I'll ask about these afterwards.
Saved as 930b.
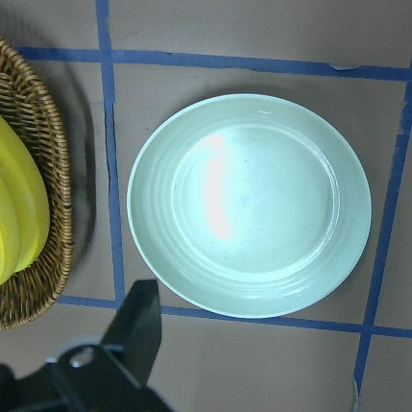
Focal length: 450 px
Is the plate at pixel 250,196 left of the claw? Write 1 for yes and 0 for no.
1
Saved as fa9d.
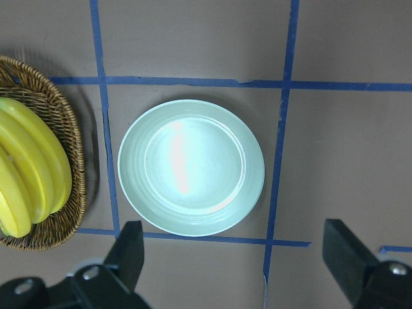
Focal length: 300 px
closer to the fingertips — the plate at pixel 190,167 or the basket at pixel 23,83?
The plate
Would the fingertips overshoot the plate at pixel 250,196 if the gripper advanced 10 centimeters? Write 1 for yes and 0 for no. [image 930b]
0
